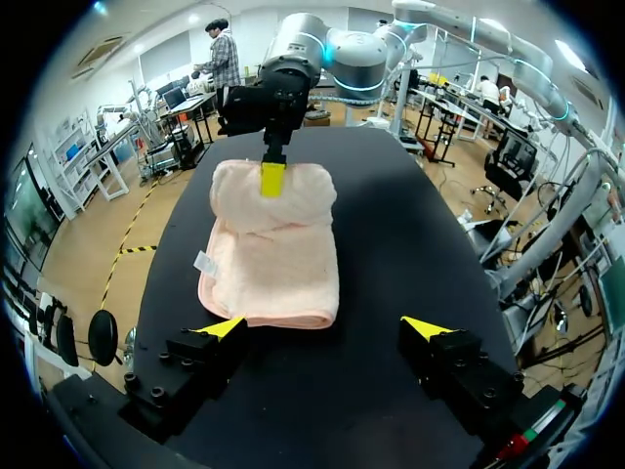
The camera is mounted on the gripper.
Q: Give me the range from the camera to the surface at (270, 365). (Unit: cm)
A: approx. 23.5 centimetres
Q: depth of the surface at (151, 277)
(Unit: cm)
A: approx. 30.1 centimetres
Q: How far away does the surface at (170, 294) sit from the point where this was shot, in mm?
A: approx. 285 millimetres
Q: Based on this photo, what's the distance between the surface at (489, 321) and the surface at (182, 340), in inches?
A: approx. 16.6 inches
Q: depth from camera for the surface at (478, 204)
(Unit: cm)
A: approx. 152.7 centimetres
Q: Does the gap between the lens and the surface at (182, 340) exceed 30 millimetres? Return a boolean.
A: true
